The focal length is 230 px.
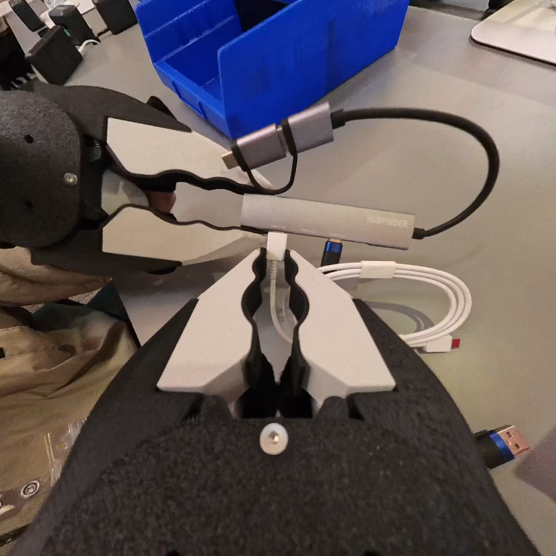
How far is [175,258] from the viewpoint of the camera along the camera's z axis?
0.436 feet

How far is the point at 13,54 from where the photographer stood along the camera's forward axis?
45.53 inches

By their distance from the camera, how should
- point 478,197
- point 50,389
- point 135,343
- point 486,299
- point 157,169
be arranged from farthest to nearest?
point 135,343 → point 50,389 → point 486,299 → point 478,197 → point 157,169

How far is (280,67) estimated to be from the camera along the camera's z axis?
24.5 centimetres

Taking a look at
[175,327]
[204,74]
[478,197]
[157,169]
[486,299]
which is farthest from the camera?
[204,74]

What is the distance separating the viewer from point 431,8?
13.88 inches

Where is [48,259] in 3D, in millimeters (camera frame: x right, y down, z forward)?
(-119, -10, 121)

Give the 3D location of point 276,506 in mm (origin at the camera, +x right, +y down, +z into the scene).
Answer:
(0, 40, 41)

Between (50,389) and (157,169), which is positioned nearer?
(157,169)

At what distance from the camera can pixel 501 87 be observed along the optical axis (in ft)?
0.86

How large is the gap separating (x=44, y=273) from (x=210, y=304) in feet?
0.64

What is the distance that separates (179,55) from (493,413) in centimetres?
53.1

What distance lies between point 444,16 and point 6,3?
1656 millimetres

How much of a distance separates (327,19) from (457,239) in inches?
10.11

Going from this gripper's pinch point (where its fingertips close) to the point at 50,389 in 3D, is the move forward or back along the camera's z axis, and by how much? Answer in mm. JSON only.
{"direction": "forward", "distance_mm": 66}

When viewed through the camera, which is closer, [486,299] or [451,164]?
[486,299]

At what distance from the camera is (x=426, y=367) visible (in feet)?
0.22

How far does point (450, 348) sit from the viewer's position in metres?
0.16

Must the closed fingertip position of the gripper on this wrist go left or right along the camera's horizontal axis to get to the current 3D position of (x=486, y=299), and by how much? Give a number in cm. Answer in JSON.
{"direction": "right", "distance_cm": 15.8}

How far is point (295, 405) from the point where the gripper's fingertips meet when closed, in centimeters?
10.8

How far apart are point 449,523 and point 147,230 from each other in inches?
5.91

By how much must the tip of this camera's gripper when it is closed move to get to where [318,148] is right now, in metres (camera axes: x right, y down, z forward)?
(0.049, -0.137, 0.123)

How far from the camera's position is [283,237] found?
142 mm

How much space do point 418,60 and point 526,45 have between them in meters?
0.11

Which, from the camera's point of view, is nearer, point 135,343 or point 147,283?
point 147,283

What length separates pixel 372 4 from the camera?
25.9 cm

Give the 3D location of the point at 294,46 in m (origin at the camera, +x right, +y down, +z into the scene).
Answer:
(0.017, -0.237, 0.239)
